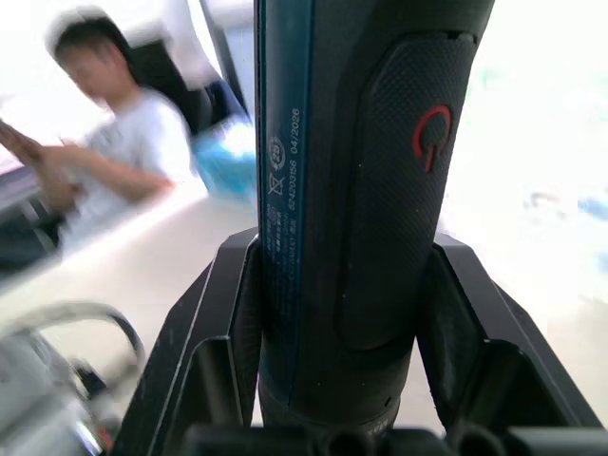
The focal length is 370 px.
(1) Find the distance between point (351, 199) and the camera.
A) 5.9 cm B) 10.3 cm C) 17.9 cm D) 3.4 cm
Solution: A
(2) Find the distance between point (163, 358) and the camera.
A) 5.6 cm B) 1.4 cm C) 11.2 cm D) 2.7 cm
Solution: A
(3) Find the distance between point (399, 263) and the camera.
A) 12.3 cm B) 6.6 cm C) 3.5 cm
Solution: B
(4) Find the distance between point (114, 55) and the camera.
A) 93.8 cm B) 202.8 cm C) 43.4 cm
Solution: A
